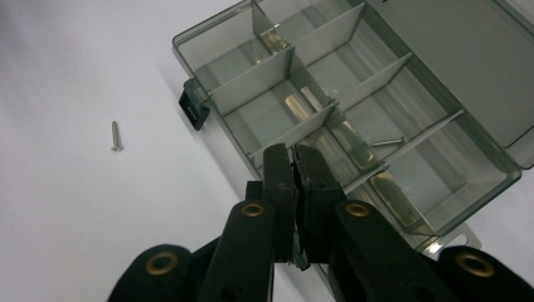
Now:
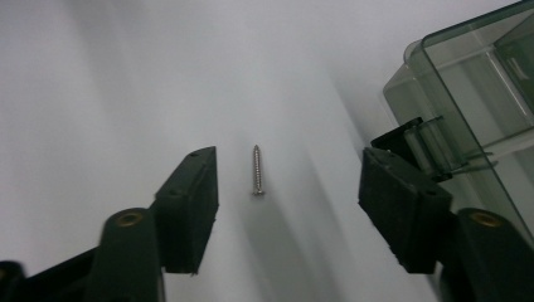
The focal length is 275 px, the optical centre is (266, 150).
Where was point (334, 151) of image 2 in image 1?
[163, 115]
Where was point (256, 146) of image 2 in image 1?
[113, 121]
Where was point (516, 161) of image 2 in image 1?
[273, 101]
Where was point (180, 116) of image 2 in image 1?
[63, 112]
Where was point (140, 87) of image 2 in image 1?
[34, 98]
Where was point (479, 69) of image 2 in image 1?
[248, 51]
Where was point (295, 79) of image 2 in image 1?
[136, 76]
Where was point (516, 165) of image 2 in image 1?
[272, 103]
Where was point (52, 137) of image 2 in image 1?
out of view
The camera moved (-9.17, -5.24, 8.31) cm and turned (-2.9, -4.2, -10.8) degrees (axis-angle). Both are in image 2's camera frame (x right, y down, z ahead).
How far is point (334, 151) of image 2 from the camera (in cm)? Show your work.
Match in image 1: (163, 115)
Lens distortion: small
Corrected for the turn = (163, 115) rotated by (2.9, 4.2, 10.8) degrees = (194, 85)
Parallax in x = 194 - 334 = -140 px
Pixels from centre = 194 - 266 = -72 px
Depth = (focal length * move right - pixels from centre * move ahead) / parallax = (275 * (-9.17) - (-72) * 8.31) / (-140) = (-2521.75 - (-598.32)) / (-140) = -1923.43 / (-140) = 13.7 cm
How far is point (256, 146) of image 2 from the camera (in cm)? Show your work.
Match in image 1: (113, 121)
Lens distortion: small
Corrected for the turn = (113, 121) rotated by (2.9, 4.2, 10.8) degrees = (146, 83)
Parallax in x = 146 - 256 = -110 px
Pixels from centre = 146 - 266 = -120 px
Depth = (focal length * move right - pixels from centre * move ahead) / parallax = (275 * (-9.17) - (-120) * 8.31) / (-110) = (-2521.75 - (-997.2)) / (-110) = -1524.55 / (-110) = 13.9 cm
